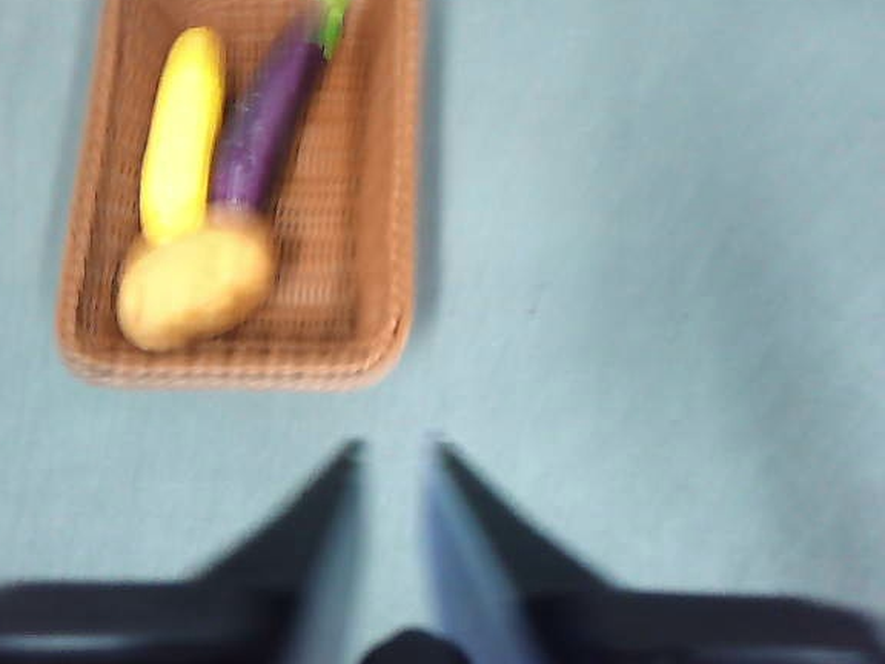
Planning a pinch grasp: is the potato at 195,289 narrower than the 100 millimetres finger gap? Yes
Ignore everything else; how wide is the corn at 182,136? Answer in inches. 1.6
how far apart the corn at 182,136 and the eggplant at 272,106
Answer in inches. 2.3
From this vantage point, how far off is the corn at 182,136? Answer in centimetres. 42.8
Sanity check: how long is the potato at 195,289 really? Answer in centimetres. 9.5
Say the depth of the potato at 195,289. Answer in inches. 15.1
